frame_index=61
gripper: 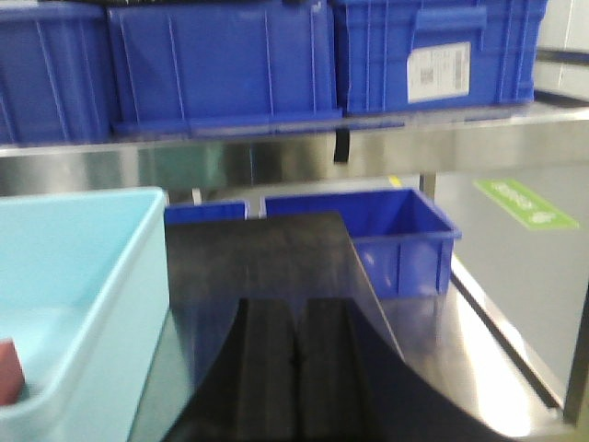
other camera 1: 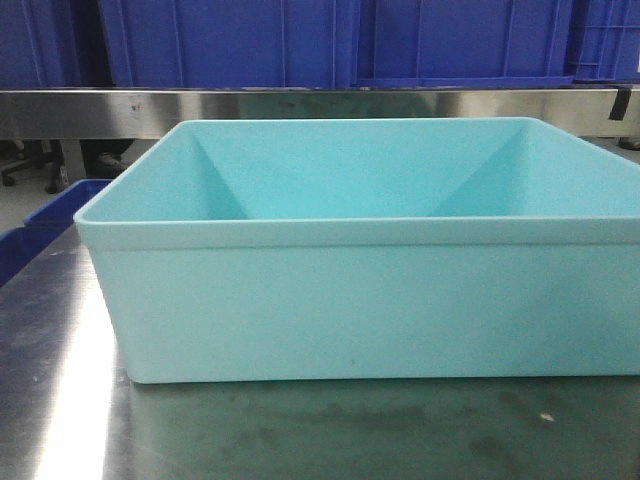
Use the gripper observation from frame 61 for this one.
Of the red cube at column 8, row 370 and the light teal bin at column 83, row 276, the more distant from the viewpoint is the light teal bin.
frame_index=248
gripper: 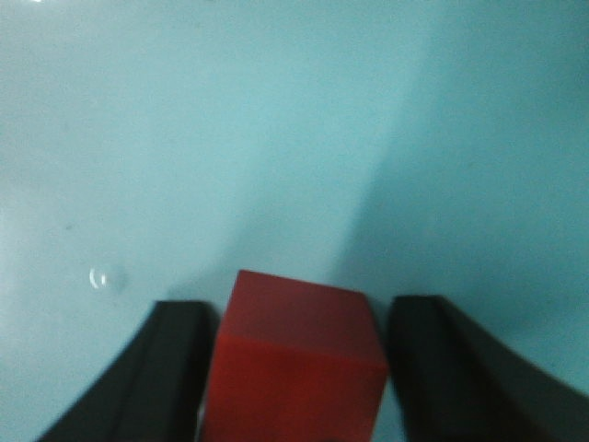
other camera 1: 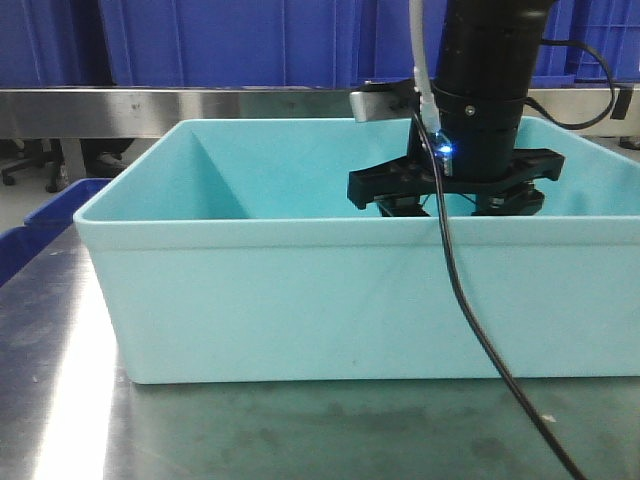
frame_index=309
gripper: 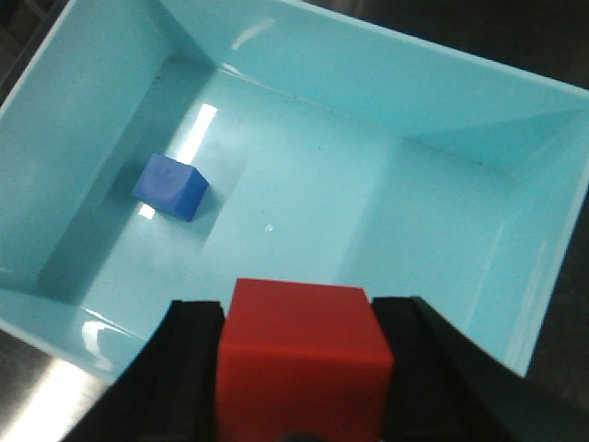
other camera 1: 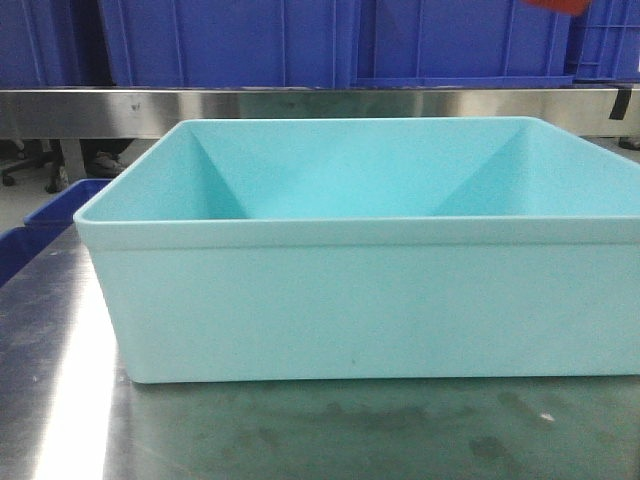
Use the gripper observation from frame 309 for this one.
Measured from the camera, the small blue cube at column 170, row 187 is 32 cm away.
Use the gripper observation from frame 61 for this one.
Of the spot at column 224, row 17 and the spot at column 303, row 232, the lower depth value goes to the spot at column 303, row 232.
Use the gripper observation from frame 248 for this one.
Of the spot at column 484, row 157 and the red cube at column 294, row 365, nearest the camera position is the red cube at column 294, row 365.
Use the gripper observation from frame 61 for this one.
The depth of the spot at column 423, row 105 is 73 cm.
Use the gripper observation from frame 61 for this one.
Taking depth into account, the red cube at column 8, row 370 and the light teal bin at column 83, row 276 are 10 cm apart.
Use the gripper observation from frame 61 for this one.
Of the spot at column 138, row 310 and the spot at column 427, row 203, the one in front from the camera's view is the spot at column 138, row 310.
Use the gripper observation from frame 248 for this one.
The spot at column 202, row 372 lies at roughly 10 cm from the camera.
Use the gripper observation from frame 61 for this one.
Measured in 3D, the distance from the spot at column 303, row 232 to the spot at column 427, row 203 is 62 cm.
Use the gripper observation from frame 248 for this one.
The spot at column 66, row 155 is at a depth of 12 cm.
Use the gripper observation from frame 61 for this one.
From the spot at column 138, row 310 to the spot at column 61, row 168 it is 32 cm.
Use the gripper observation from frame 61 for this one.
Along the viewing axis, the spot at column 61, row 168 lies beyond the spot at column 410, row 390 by 47 cm.
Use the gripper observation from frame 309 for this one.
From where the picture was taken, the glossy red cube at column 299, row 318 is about 10 cm away.
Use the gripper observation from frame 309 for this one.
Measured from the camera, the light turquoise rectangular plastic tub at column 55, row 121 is 31 cm away.
